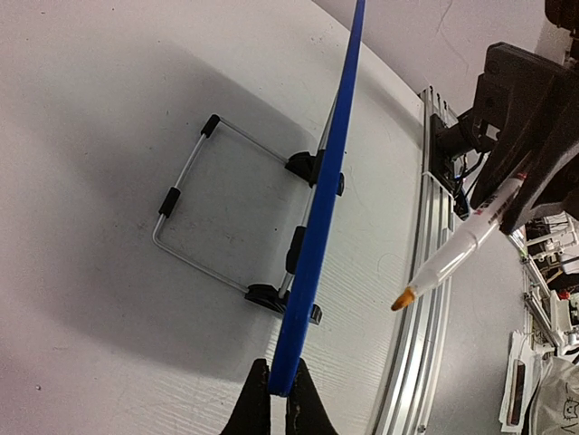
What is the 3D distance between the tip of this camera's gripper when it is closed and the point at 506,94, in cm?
16.7

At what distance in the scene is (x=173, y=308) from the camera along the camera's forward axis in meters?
0.236

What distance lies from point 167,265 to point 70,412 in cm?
15.1

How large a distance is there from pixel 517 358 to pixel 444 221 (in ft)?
1.363

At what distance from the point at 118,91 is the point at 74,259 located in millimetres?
177

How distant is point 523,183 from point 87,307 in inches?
10.87

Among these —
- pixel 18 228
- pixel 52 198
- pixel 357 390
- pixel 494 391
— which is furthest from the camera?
pixel 494 391

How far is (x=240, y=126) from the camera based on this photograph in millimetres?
339

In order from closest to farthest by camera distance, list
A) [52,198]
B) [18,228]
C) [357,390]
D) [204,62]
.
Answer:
1. [18,228]
2. [52,198]
3. [357,390]
4. [204,62]

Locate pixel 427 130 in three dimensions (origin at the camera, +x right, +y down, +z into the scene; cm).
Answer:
(30.7, -17.3, 58.5)

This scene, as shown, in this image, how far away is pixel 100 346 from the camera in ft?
0.639

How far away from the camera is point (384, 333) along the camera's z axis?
345 millimetres

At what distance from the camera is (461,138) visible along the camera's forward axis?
514mm

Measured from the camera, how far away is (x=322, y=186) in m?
0.084

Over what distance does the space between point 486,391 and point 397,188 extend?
0.427m

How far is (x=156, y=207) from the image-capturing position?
0.258 metres

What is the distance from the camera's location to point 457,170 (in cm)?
57.3

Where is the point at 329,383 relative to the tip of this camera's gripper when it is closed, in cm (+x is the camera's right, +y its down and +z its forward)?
(4.9, 12.6, 19.0)

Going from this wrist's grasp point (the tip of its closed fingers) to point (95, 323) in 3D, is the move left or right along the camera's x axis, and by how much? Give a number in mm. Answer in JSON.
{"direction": "left", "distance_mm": 145}

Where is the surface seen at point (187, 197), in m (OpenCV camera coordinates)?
(-0.087, -0.014, 0.277)

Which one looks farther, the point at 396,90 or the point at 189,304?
the point at 396,90

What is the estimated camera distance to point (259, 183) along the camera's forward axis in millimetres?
324

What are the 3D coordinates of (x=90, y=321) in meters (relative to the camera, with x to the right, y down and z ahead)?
(-0.148, 0.084, 0.197)

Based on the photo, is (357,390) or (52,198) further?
(357,390)

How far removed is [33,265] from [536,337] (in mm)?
1086

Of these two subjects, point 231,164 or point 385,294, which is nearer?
point 231,164

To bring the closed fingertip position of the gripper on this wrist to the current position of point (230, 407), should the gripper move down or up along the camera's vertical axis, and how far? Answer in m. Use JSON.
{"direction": "down", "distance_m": 0.117}
